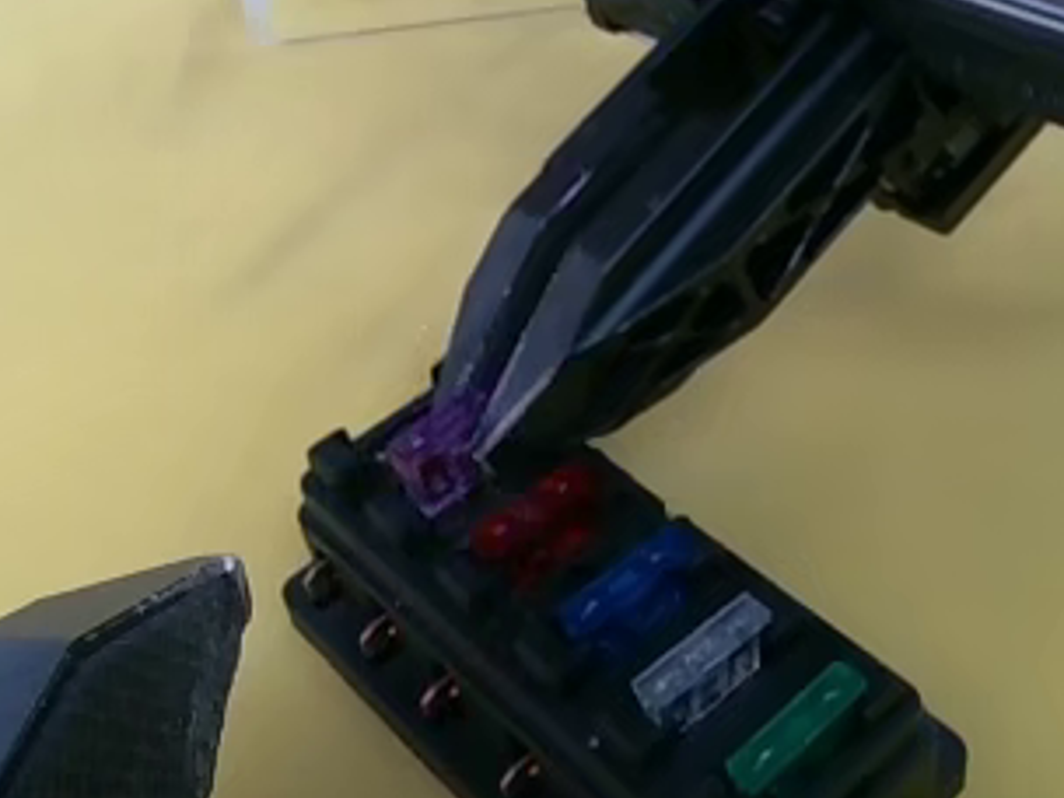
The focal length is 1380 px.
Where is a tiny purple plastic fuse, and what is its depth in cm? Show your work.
Pixel: (435, 467)
Endpoints: (424, 418), (474, 490)
Size in pixels = √((474 − 424)² + (490 − 418)²) = 88 px
Actual size ≈ 1.2 cm
Distance = focal length × actual size / size in pixels = 1380 × 1.2 / 88 = 18.8 cm
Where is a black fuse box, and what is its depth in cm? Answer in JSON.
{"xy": [694, 757], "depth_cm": 16.1}
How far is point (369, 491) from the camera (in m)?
0.19
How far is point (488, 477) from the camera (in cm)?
18.4
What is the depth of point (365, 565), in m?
0.19
